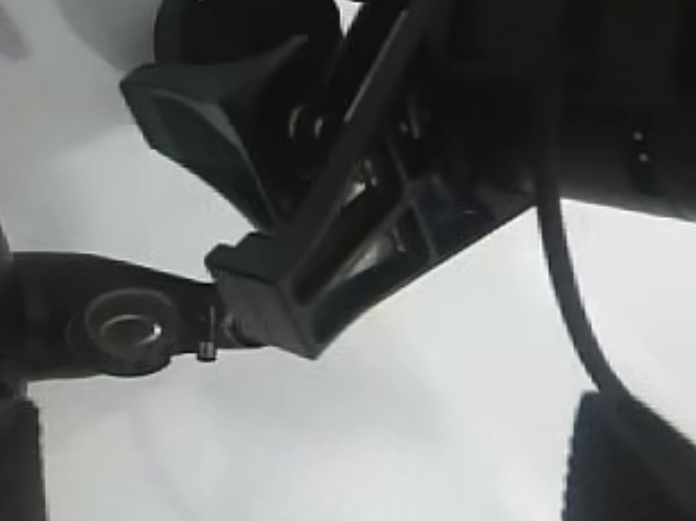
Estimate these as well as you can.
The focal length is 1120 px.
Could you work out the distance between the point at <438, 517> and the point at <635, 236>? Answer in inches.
4.8 inches
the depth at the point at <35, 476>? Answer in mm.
116 millimeters
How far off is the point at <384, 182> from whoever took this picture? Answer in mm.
199 millimeters
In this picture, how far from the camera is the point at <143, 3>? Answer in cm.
30.3 centimeters
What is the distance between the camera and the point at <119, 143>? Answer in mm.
305 millimeters
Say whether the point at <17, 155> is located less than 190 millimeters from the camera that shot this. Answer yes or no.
no
